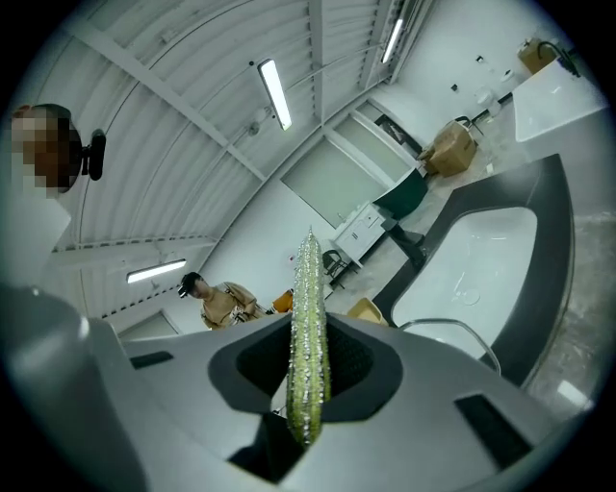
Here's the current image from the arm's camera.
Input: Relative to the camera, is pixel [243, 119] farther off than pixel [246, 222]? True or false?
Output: False.
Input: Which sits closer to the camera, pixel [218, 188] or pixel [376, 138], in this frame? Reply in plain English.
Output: Of pixel [218, 188] and pixel [376, 138], the one in front from the camera's view is pixel [218, 188].
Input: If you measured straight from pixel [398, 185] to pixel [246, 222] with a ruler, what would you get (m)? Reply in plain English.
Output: The estimated distance from pixel [246, 222] to pixel [398, 185] is 3.29 meters.
